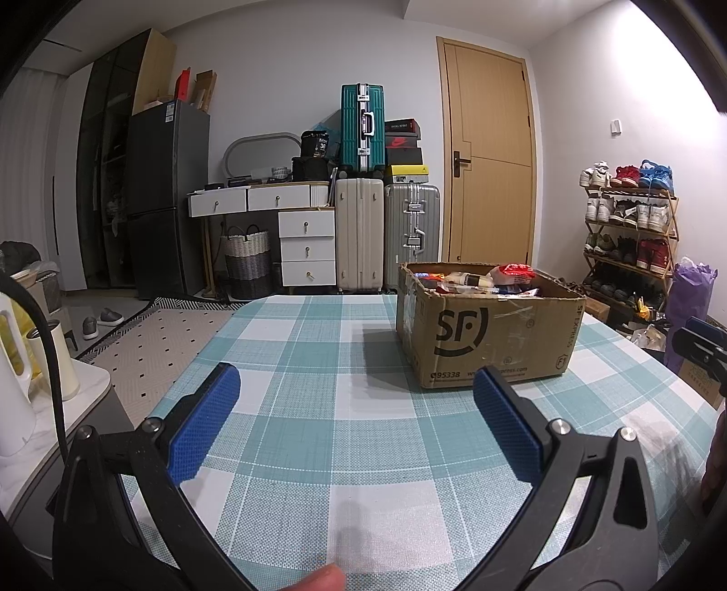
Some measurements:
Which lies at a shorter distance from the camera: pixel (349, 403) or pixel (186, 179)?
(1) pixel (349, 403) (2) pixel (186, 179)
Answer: (1)
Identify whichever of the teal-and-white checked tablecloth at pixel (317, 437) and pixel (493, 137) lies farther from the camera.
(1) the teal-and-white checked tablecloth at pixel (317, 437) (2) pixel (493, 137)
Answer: (2)
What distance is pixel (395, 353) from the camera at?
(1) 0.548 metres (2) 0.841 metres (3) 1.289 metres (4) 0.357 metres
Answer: (4)
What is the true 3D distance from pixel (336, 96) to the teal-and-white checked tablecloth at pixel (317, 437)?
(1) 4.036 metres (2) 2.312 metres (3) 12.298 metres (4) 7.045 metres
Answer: (2)
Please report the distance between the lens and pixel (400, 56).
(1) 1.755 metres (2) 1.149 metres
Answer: (1)
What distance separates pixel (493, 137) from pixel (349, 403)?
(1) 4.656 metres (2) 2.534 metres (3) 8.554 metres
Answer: (2)
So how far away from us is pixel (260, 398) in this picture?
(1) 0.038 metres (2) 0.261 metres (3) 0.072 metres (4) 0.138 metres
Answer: (2)
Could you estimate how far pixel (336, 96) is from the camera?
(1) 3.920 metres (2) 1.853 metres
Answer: (2)
